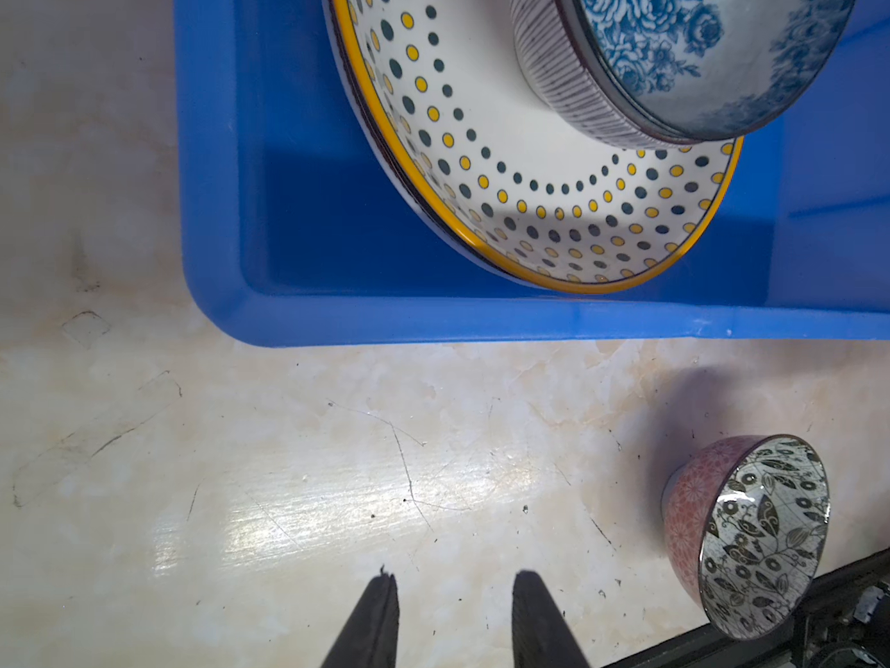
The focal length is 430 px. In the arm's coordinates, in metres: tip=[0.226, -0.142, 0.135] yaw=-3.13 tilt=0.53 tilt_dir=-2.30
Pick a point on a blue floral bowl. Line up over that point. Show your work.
Blue floral bowl: pixel (669, 65)
Going straight down, the gripper lands at: (349, 447)
Offset right in the picture ≈ 0.118 m
Offset up in the picture ≈ 0.155 m
Picture right, in the arm's axes = (cos(yaw), sin(yaw)) = (cos(-3.13), sin(-3.13)) = (-1.000, -0.012)
Picture up, in the arm's axes = (-sin(yaw), cos(yaw)) = (0.012, -1.000)
Move = offset right · picture right + offset up · picture up = 0.118 · (-1.000, -0.012) + 0.155 · (0.012, -1.000) = (-0.116, -0.156) m
Target = tip + move = (0.226, -0.142) + (-0.116, -0.156) = (0.110, -0.298) m
Distance to move = √((-0.116)² + (-0.156)²) = 0.194 m
Lined up to begin with (within 0.02 m)? 0.194 ≥ 0.02, so no
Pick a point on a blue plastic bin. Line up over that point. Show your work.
Blue plastic bin: pixel (831, 250)
Going straight down, the gripper lands at: (349, 447)
Offset right in the picture ≈ 0.300 m
Offset up in the picture ≈ 0.101 m
Picture right, in the arm's axes = (cos(yaw), sin(yaw)) = (cos(-3.13), sin(-3.13)) = (-1.000, -0.012)
Picture up, in the arm's axes = (-sin(yaw), cos(yaw)) = (0.012, -1.000)
Move = offset right · picture right + offset up · picture up = 0.300 · (-1.000, -0.012) + 0.101 · (0.012, -1.000) = (-0.299, -0.105) m
Target = tip + move = (0.226, -0.142) + (-0.299, -0.105) = (-0.073, -0.247) m
Distance to move = √((-0.299)² + (-0.105)²) = 0.317 m
Lined up to begin with (within 0.02 m)? 0.317 ≥ 0.02, so no
